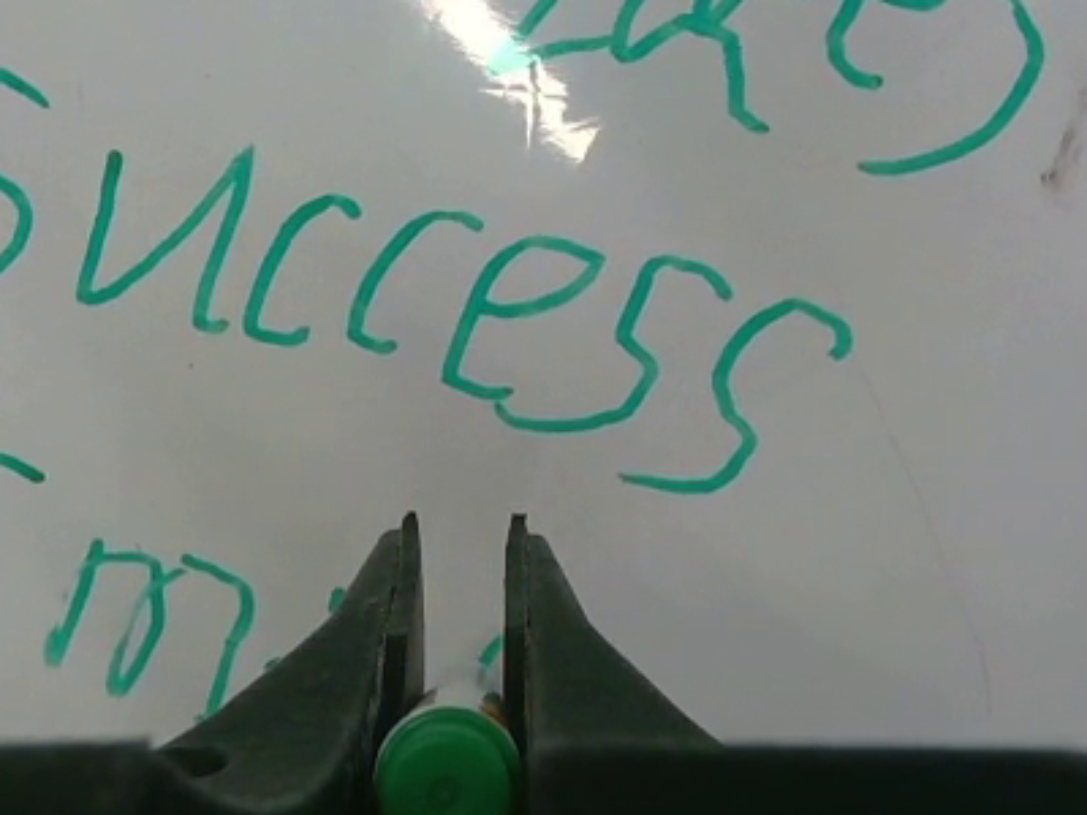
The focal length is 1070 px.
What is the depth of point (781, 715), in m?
0.20
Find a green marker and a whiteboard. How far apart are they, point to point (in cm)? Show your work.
Green marker: pixel (449, 759), depth ≈ 7.6 cm
Whiteboard: pixel (819, 183), depth ≈ 17.5 cm
Gap in the image plane ≈ 8.3 cm
Depth gap = 17.5 − 7.6 = 9.9 cm
Straight-line distance = √(gap in the image plane² + depth gap²) = √(8.3² + 9.9²) = 12.9 cm
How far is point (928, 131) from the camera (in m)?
0.17
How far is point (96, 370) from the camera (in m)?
0.20
